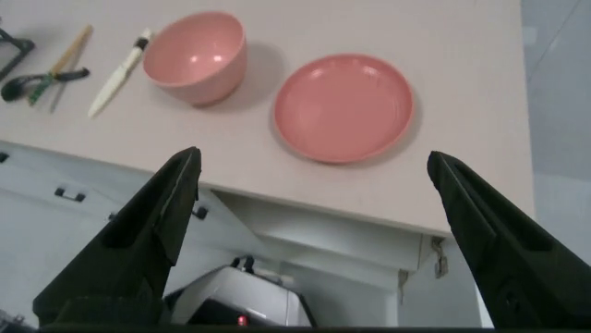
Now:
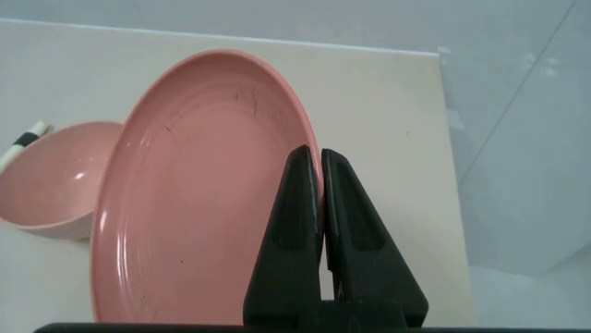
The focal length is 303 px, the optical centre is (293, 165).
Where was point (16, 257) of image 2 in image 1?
[154, 121]
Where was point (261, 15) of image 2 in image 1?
out of view
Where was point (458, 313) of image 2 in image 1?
[507, 142]
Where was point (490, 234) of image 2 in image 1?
[550, 131]
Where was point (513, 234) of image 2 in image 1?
[576, 129]
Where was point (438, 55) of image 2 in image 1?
out of view
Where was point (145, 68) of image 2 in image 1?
out of view
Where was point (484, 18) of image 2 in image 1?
out of view
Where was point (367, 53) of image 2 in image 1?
out of view
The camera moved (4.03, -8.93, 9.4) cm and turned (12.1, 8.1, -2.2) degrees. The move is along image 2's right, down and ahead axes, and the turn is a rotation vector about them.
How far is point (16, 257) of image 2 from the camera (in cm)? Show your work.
In image 1: (154, 121)
Lens distortion: small
Corrected for the turn = (154, 121) rotated by (-12.1, -8.1, 2.2) degrees = (101, 178)
Disparity in x = 101 − 16 = 85 px
Pixels from centre = 101 − 293 = -192 px
Depth = (focal length × move right − pixels from centre × move ahead) ÷ disparity = (303 × 4.03 − (-192) × 9.4) ÷ 85 = (1221.09 − (-1804.8)) ÷ 85 = 3025.89 ÷ 85 = 35.6 cm
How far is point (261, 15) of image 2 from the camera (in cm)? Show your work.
In image 1: out of view, so can't triangulate
Depth by eye ≈ 58.0 cm
